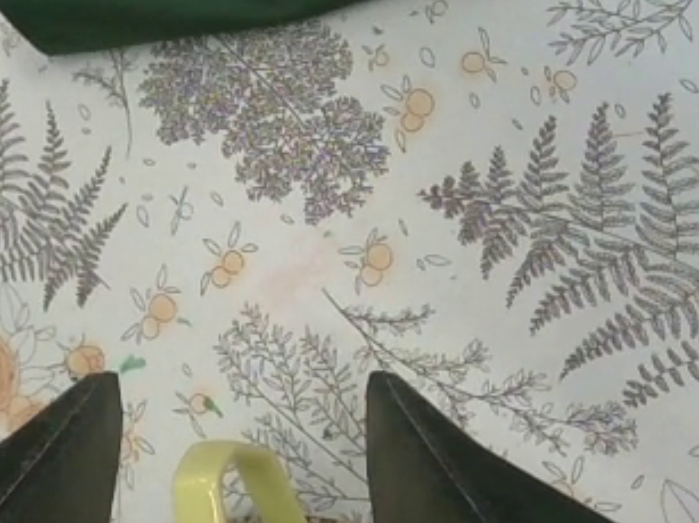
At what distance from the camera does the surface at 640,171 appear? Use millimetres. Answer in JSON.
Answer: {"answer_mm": 316}
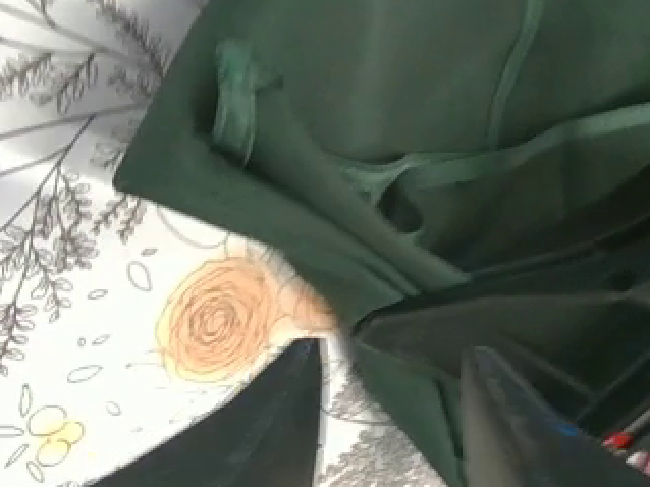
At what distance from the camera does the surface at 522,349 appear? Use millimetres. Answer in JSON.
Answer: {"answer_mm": 248}
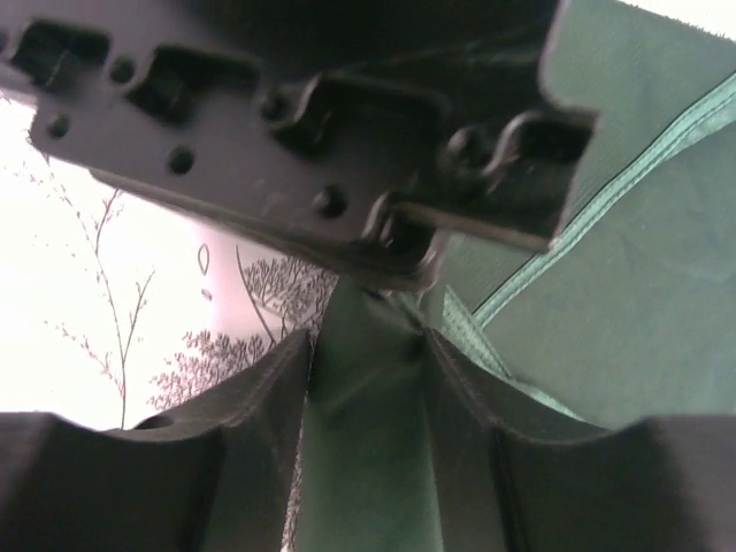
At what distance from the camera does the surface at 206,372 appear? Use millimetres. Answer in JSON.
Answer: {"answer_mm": 147}
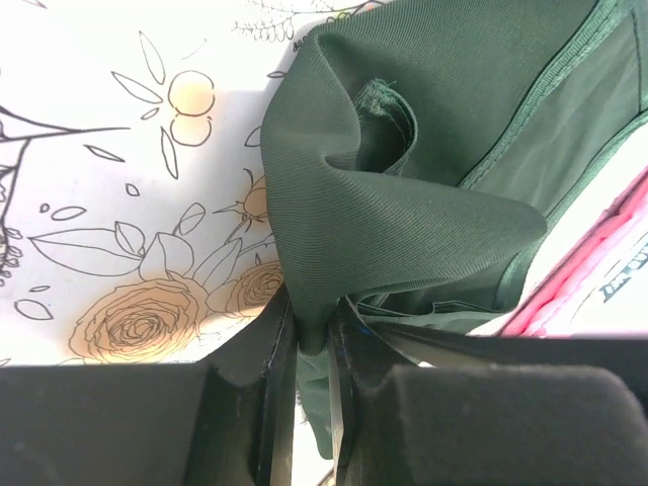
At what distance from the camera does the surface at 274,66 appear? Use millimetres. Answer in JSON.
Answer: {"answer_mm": 93}
